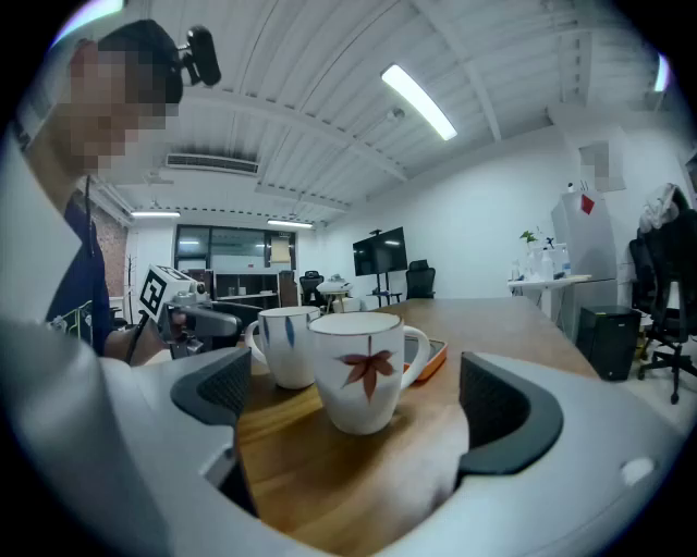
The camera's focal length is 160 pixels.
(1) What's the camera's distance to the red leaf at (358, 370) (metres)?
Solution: Depth: 0.096 metres.
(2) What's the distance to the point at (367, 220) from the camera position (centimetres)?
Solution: The point at (367, 220) sits about 381.8 centimetres away.
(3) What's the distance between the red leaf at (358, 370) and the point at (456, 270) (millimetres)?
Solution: Straight line: 2764 millimetres.
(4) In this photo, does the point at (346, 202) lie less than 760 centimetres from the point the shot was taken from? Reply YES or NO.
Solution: YES
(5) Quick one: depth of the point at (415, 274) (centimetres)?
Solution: Around 264.9 centimetres.
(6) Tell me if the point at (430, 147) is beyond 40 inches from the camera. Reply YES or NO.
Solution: YES
